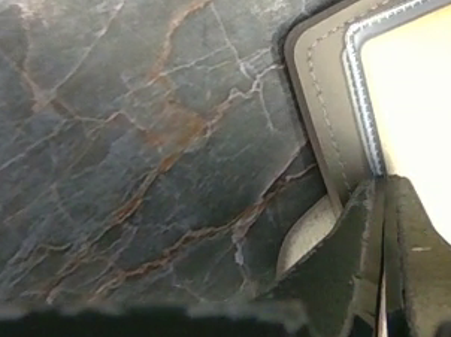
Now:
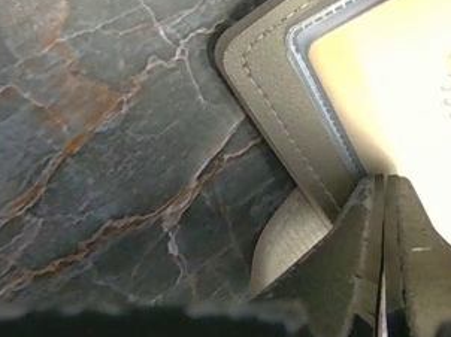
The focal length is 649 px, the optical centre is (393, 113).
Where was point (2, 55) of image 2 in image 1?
[117, 87]
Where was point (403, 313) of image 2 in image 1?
on the gripper
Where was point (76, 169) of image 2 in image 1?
[167, 184]
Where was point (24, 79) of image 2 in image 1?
[132, 107]
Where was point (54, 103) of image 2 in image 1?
[153, 127]
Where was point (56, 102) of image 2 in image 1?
[155, 126]
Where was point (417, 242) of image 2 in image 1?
on the gripper
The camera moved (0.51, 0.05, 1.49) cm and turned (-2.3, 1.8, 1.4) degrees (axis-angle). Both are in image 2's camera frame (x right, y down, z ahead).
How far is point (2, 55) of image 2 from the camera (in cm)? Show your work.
In image 1: (117, 87)
Lens distortion: small
Corrected for the turn = (117, 87) rotated by (2.3, -1.8, -1.4) degrees = (91, 67)
Parallax in x = 91 - 2 = 89 px
Pixels from centre = 91 - 393 = -302 px
Depth = (focal length * move right - pixels from centre * move ahead) / parallax = (649 * 0.51 - (-302) * 1.49) / 89 = (330.99 - (-449.98)) / 89 = 780.97 / 89 = 8.8 cm
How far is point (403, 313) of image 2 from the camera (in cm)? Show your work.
In image 1: it moves with the camera, so can't triangulate
Estimated depth ~ 7.6 cm
